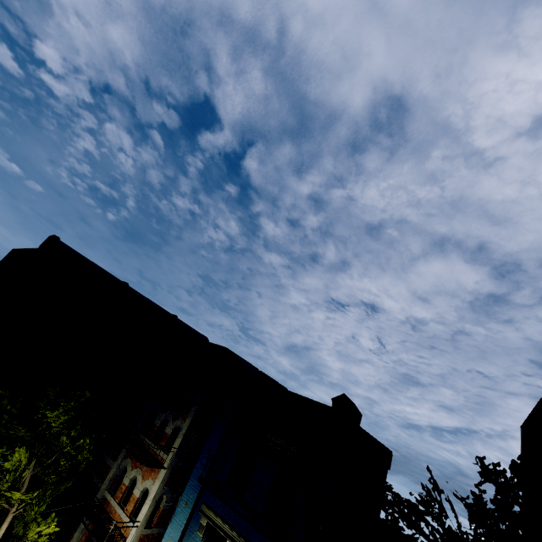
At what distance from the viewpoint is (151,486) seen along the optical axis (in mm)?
11594

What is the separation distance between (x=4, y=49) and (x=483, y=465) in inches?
4685

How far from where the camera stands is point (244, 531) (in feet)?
29.4

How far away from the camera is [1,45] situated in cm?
7175

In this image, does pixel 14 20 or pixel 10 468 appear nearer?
pixel 10 468

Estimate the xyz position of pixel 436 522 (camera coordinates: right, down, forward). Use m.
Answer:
(3.48, 5.28, 5.70)

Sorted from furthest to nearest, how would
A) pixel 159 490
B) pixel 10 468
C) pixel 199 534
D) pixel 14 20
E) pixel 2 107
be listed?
pixel 2 107
pixel 14 20
pixel 159 490
pixel 199 534
pixel 10 468

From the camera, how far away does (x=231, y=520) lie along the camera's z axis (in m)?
9.33

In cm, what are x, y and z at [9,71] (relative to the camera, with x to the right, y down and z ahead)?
(-7267, -5547, 7538)

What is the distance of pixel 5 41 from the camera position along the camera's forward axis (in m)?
71.8

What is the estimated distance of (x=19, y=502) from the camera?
29.2 feet

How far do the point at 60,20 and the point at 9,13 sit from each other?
11005mm

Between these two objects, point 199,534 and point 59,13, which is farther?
point 59,13

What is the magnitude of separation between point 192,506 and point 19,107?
376ft

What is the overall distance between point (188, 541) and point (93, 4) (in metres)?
119

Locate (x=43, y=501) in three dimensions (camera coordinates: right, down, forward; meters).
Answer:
(-7.15, 7.25, 8.52)

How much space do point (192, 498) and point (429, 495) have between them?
9434 millimetres

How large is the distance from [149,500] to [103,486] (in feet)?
10.4

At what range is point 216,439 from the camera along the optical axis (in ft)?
36.3

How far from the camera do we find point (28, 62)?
76625mm

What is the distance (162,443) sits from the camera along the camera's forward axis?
12.6 metres

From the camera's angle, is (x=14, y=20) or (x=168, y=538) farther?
(x=14, y=20)

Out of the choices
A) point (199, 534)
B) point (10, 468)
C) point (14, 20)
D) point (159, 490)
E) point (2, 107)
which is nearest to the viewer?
point (10, 468)
